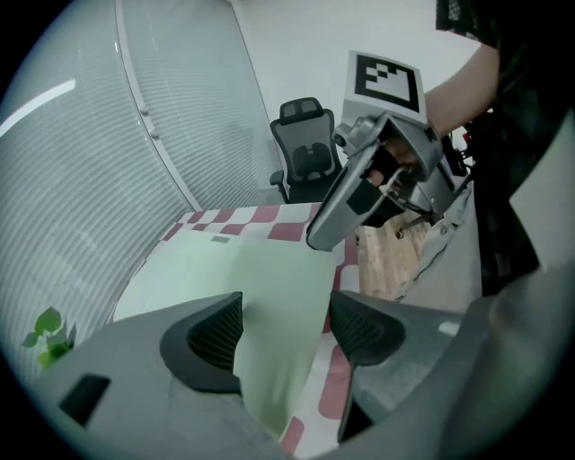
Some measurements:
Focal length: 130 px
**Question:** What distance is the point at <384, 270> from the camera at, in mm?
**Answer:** 998 mm

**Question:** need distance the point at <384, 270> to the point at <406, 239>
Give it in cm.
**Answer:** 46.4 cm

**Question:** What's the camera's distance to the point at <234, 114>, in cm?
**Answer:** 70.2 cm

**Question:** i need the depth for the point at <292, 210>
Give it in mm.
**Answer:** 302 mm

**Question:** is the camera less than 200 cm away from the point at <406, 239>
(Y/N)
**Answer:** Y

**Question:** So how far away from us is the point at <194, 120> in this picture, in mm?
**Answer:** 469 mm

